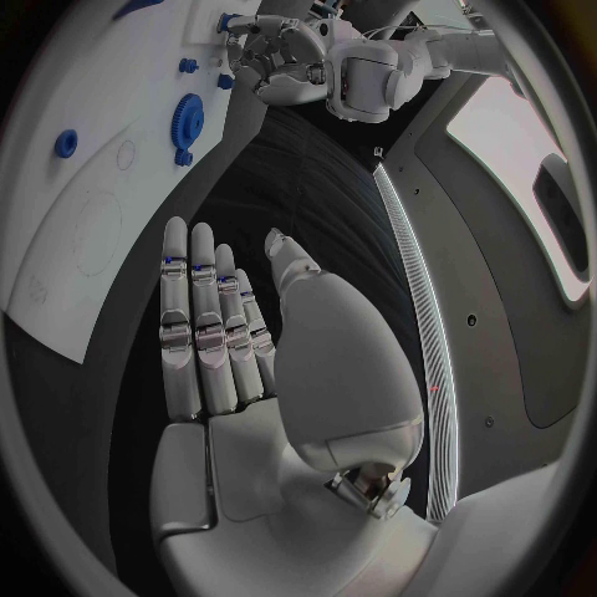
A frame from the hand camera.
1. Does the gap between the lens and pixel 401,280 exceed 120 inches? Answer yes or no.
No
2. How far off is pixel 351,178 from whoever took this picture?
Somewhere near 1.626 metres.
